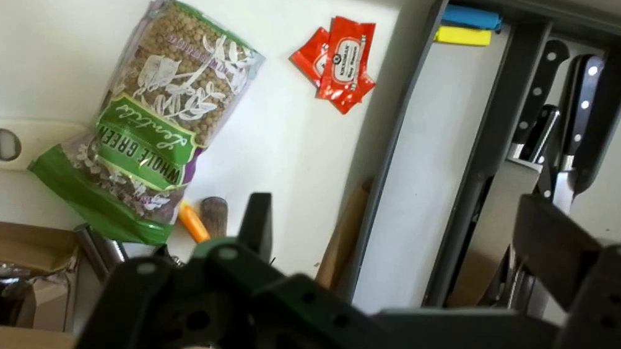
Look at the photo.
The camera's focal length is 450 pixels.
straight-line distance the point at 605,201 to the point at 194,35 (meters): 0.469
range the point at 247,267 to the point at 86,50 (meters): 0.364
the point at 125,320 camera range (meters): 0.091
